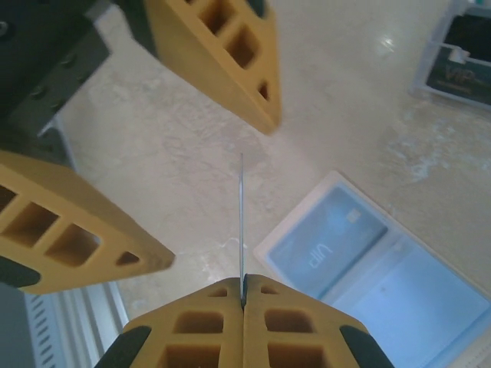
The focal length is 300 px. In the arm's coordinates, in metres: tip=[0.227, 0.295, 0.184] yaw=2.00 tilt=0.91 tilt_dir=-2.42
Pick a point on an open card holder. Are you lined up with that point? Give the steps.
Open card holder: at (383, 283)
Spot straight below the gripper: (322, 299)
Gap right in the picture ≈ 0.048 m
Gap up in the picture ≈ 0.010 m
Picture right, in the arm's axes = (cos(yaw), sin(yaw)) = (cos(2.00), sin(2.00)) = (-0.416, 0.909)
Picture up, in the arm's axes = (-sin(yaw), cos(yaw)) = (-0.909, -0.416)
Move = gap right · picture right + gap up · picture up = 0.048 · (-0.416, 0.909) + 0.010 · (-0.909, -0.416) = (-0.029, 0.039) m
New position = tip + move = (0.227, 0.295) + (-0.029, 0.039) = (0.198, 0.334) m
Distance to move = √((-0.029)² + 0.039²) = 0.049 m
Lined up (within 0.02 m)? 0.049 ≥ 0.02, so no
